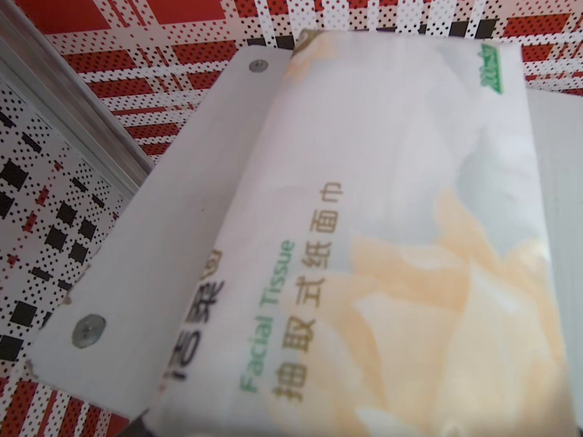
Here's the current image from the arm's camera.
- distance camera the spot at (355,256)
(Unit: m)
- 0.072 m
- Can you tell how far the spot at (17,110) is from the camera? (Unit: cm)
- 38.0 cm
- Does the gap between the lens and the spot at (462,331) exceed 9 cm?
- no
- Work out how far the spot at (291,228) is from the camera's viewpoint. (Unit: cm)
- 8.1 cm
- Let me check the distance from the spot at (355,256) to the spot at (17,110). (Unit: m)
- 0.435 m
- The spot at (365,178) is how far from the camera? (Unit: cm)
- 8.4 cm
